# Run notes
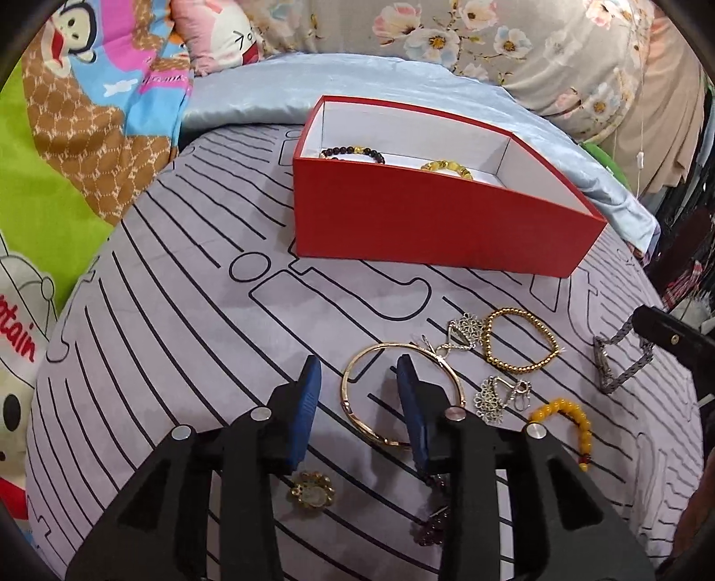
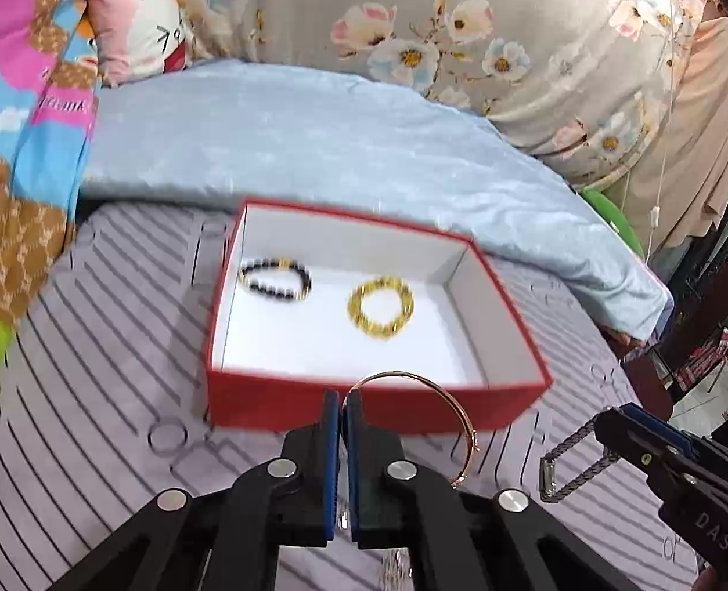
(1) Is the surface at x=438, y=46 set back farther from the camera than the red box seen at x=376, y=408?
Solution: yes
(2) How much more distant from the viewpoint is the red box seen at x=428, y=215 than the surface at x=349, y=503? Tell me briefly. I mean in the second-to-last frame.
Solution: Just about 5.6 cm.
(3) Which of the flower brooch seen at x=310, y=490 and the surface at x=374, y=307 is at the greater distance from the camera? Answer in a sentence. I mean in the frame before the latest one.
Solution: That would be the surface at x=374, y=307.
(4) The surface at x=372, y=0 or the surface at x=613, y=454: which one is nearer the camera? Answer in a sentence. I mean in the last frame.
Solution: Pretty sure it's the surface at x=613, y=454.
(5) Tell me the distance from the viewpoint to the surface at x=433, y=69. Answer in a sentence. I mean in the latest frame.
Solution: It's 98.6 cm away.
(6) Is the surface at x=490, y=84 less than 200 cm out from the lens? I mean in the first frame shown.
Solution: yes
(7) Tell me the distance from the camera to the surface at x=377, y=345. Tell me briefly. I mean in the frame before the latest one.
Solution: Approximately 13.9 cm.
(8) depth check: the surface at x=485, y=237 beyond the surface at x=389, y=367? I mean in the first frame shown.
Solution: yes
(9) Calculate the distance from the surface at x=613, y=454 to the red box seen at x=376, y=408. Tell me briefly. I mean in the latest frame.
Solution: Straight line: 14.1 cm.
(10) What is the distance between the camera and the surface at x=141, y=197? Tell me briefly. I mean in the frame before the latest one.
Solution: About 19.5 cm from the camera.
